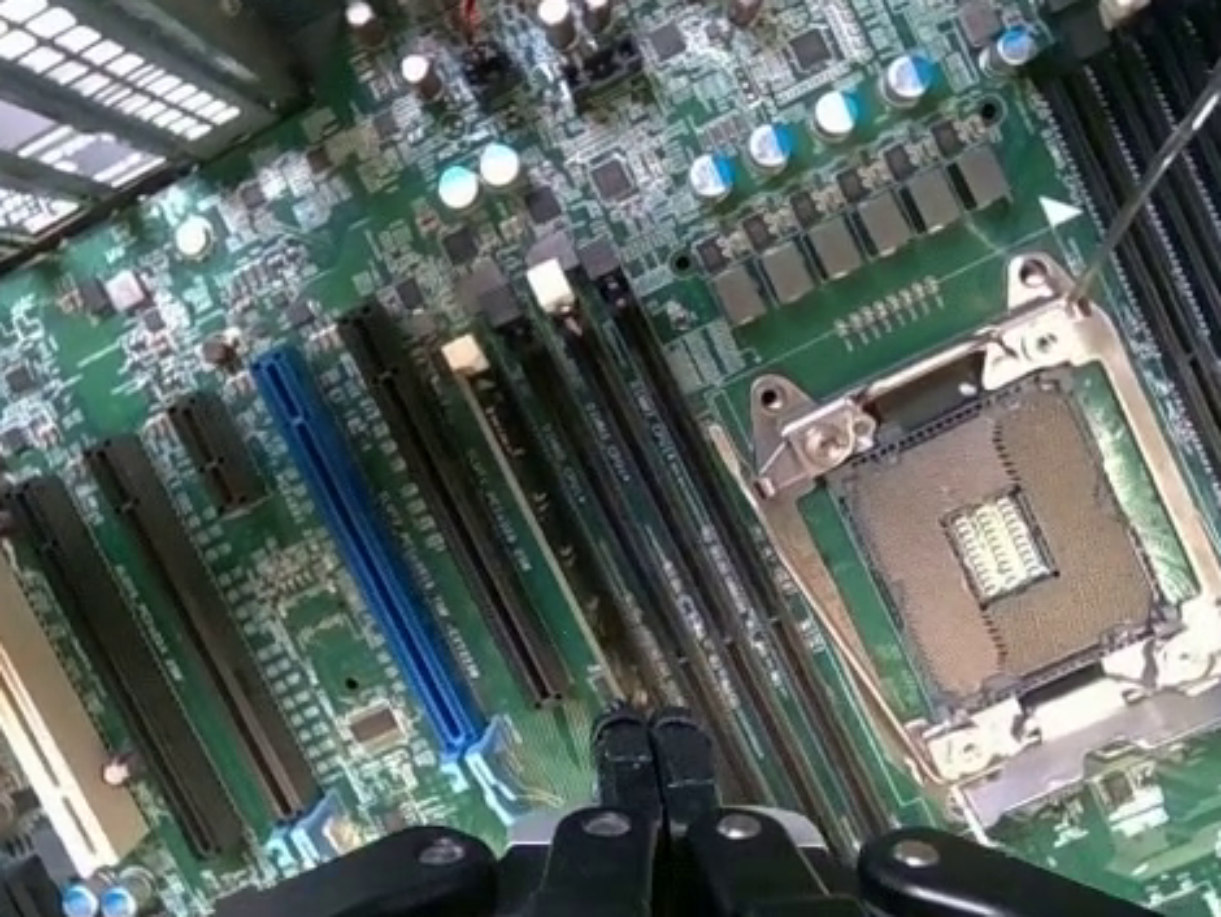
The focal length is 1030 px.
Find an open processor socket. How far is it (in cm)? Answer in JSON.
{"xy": [996, 546], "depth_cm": 20.7}
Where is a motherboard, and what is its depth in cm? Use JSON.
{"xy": [830, 154], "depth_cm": 20.2}
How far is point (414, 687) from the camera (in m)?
0.209
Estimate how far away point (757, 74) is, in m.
0.202
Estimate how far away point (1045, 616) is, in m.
0.206
